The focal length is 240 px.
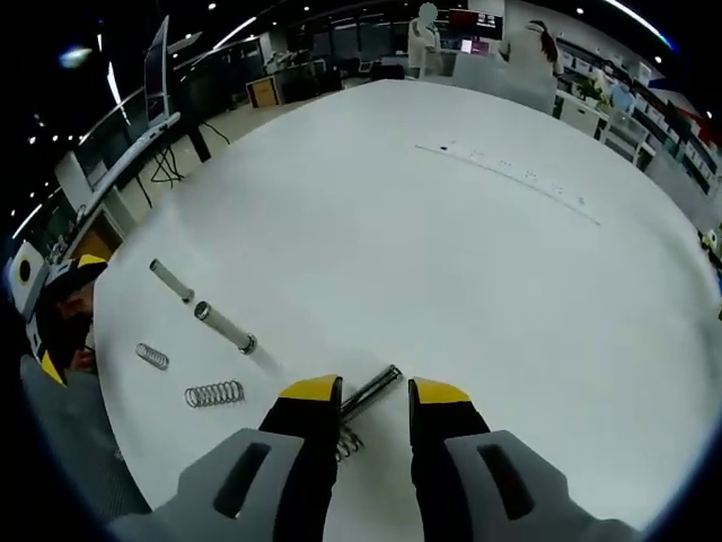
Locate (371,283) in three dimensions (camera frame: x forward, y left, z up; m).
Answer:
(0.185, -0.001, -0.007)

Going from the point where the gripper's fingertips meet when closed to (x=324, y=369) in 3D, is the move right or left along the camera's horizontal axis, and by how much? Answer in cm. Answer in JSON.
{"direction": "left", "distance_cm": 3.5}

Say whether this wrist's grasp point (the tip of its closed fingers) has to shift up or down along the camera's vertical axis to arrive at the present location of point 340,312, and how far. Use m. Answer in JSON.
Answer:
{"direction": "up", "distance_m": 0.035}

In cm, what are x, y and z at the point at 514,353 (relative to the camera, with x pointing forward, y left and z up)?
(14.0, -10.2, -5.5)

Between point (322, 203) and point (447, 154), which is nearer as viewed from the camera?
point (322, 203)

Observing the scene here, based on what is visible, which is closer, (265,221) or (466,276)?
(466,276)

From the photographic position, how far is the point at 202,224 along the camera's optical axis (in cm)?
26.6

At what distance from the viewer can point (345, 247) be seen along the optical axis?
0.688 ft

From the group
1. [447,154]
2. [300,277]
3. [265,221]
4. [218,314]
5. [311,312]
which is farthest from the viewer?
[447,154]

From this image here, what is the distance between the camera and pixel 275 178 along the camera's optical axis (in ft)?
0.985

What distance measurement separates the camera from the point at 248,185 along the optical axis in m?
0.303

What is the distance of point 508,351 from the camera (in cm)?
14.2

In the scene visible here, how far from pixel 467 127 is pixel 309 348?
457 millimetres

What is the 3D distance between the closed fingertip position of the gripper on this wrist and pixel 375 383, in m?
0.010

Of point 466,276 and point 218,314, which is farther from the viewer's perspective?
point 466,276

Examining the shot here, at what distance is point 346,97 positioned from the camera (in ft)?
1.841

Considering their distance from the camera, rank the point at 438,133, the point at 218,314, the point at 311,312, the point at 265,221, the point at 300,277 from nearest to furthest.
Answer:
the point at 218,314 → the point at 311,312 → the point at 300,277 → the point at 265,221 → the point at 438,133

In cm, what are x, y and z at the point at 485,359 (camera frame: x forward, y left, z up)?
(14.1, -7.8, -5.7)

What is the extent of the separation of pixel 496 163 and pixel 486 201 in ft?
0.355

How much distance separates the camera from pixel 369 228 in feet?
0.724

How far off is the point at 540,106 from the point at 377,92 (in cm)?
69.2

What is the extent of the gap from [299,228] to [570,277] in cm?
27.3

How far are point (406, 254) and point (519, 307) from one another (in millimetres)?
103

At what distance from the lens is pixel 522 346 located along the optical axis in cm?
14.2

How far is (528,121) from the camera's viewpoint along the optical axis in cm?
42.2

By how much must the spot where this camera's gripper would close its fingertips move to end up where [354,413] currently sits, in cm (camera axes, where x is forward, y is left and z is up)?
(0.4, 1.3, -2.3)

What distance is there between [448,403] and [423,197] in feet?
0.690
